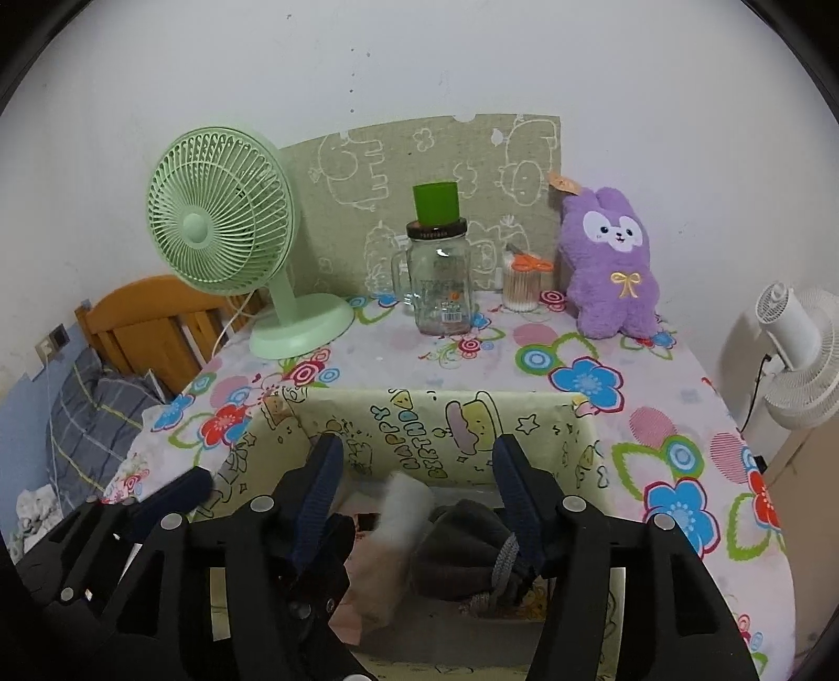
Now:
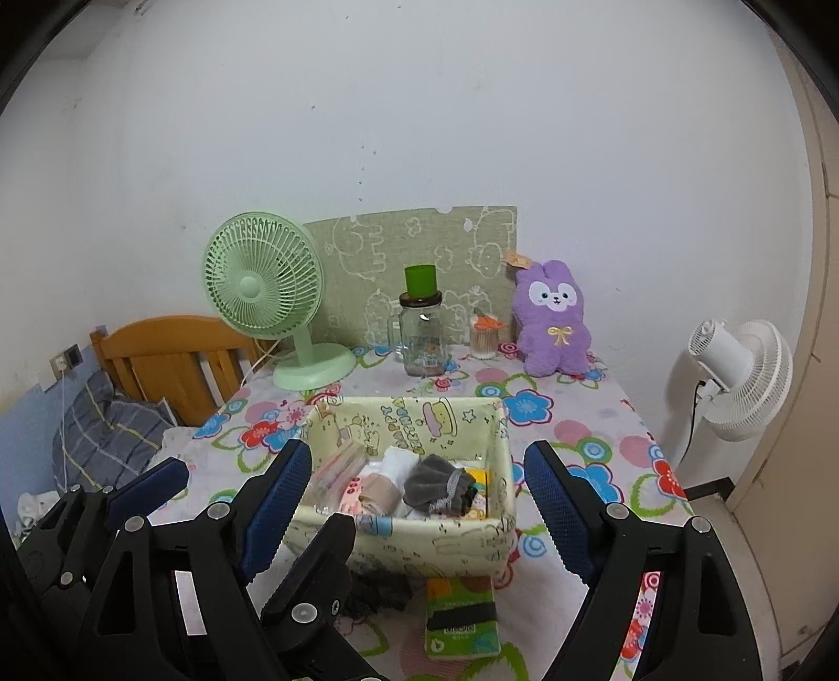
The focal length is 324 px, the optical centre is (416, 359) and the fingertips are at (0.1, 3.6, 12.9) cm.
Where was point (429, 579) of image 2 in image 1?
out of view
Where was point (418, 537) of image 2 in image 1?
out of view
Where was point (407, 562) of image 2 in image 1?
out of view
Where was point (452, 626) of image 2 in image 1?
out of view
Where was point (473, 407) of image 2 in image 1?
[536, 411]
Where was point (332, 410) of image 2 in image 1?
[292, 411]
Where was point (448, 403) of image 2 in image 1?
[491, 402]
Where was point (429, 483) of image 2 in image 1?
[461, 565]
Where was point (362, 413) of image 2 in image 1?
[340, 415]
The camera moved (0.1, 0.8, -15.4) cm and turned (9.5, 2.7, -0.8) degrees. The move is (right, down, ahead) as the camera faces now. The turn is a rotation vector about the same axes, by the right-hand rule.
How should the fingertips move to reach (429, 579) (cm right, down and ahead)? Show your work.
Match in image 1: out of view, so can't triangulate
Depth ≈ 21.7 cm
Right of the camera ≈ 1.0 cm
Down from the camera ≈ 17.7 cm
Offset = (right, down, depth) - fingertips = (1.0, 17.7, 21.7) - (0.1, 3.6, 12.9) = (0.9, 14.1, 8.8) cm
Between the fingers? no
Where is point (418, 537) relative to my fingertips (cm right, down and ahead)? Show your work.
Match in image 1: out of view, so can't triangulate
Depth ≈ 19.3 cm
Right of the camera ≈ 0.1 cm
Down from the camera ≈ 11.9 cm
Offset = (right, down, depth) - fingertips = (0.1, 11.9, 19.3) - (0.1, 3.6, 12.9) = (0.0, 8.3, 6.4) cm
Between the fingers? no
